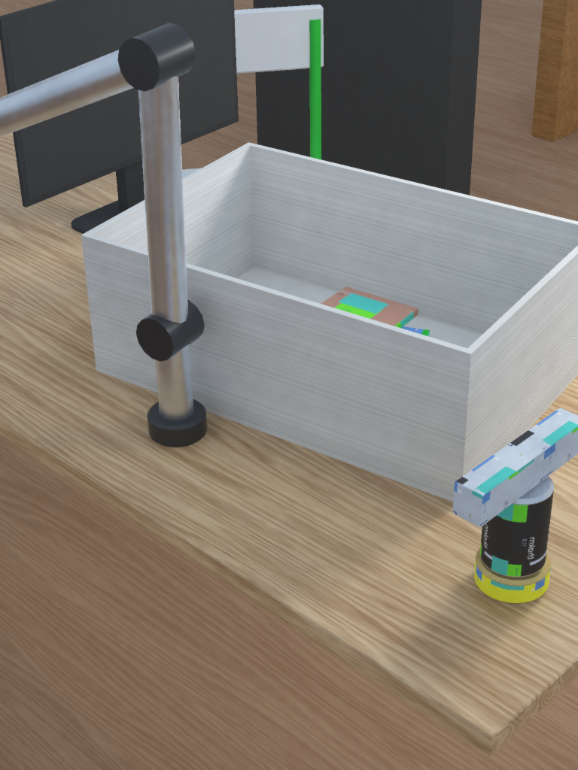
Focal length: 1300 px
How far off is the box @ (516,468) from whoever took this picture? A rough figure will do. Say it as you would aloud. one hundred thirty-seven centimetres
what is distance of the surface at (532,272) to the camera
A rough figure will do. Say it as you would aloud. one hundred eighty-eight centimetres
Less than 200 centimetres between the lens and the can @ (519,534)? yes
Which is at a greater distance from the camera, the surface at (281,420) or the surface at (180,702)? the surface at (180,702)
